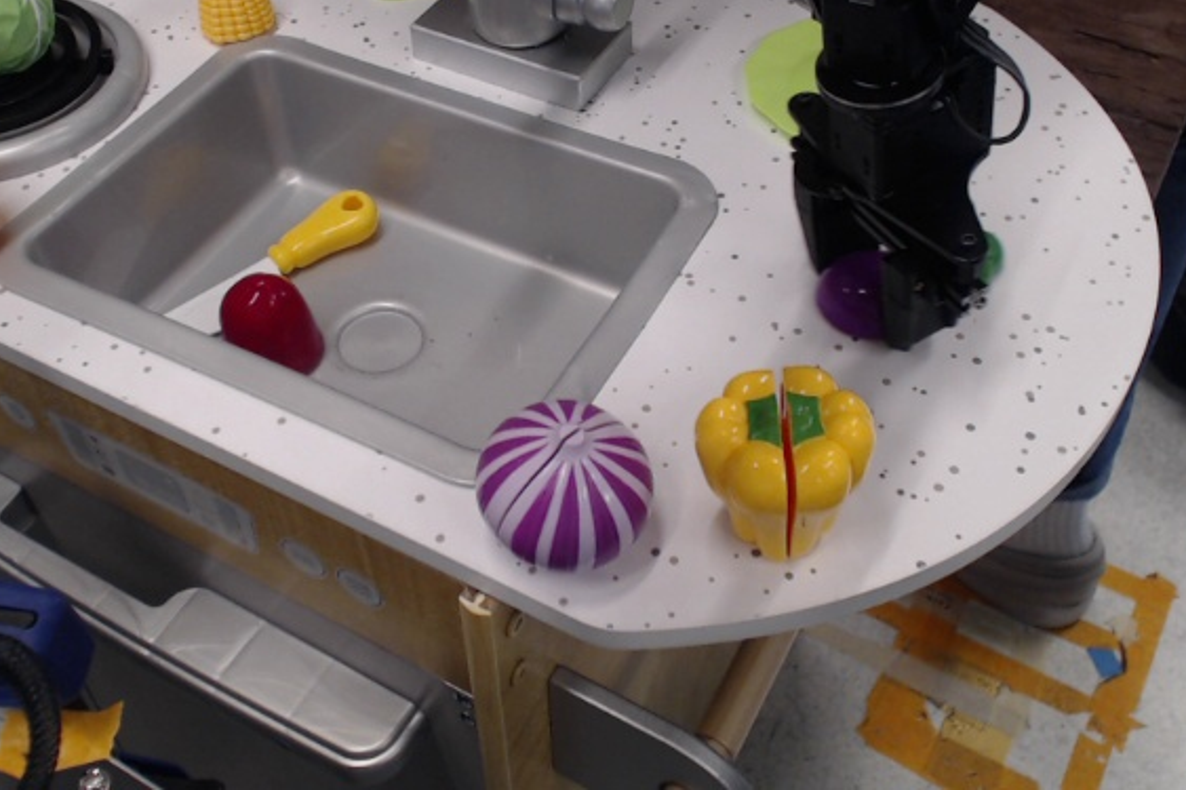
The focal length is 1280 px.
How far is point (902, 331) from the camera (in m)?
0.45
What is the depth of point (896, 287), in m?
0.43
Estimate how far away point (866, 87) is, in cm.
39.6
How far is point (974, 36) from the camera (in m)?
0.41
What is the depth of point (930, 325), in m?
0.46
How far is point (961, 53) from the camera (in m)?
0.40
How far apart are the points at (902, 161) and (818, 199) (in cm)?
5.4
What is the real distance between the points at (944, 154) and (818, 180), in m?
0.05
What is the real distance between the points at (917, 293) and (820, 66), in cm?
8.4
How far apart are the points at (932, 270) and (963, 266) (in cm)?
1.6
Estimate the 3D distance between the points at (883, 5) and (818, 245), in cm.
12.9
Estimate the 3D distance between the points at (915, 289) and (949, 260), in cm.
1.5
